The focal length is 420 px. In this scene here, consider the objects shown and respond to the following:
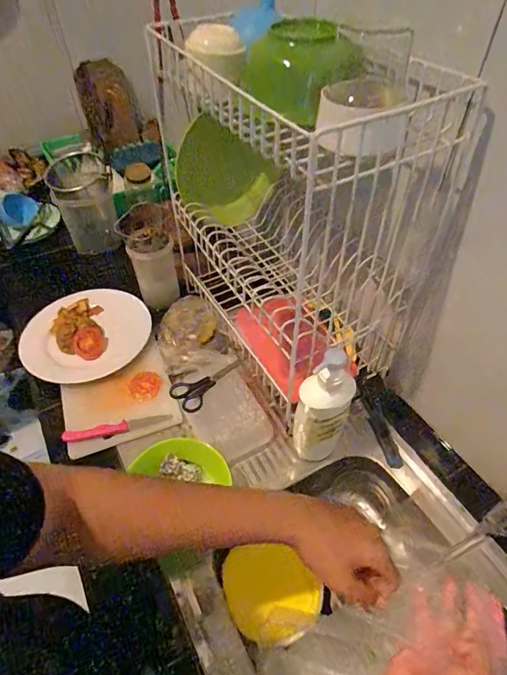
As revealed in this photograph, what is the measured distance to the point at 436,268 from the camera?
1.964 ft

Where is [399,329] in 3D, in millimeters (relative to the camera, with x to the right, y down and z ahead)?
(245, -14, 700)

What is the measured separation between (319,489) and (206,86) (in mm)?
602

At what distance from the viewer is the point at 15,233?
115.7cm

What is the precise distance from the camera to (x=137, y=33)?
25.98 inches

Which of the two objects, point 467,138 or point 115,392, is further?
point 115,392

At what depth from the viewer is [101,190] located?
987 mm

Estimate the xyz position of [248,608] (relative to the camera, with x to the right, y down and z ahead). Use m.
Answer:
(-0.008, 0.395, 0.606)

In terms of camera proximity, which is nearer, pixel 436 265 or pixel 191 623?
pixel 191 623

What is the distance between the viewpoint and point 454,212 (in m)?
0.532

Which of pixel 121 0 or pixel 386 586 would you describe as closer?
pixel 386 586

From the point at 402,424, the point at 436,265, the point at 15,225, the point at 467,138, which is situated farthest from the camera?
the point at 15,225

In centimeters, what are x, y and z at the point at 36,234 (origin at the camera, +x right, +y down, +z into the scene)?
(-58.6, -27.9, 112.9)

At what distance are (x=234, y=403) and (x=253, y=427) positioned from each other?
64mm

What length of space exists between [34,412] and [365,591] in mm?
633

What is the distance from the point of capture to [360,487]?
663mm

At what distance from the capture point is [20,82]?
2.192 ft

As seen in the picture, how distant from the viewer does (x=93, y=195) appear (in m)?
1.004

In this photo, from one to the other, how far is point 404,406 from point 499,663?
0.401 metres

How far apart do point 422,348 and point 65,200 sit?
0.875 metres

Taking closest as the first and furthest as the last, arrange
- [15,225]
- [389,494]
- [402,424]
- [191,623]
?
[191,623] → [389,494] → [402,424] → [15,225]

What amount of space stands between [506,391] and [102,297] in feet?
2.672

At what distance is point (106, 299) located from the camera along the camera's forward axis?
36.33 inches
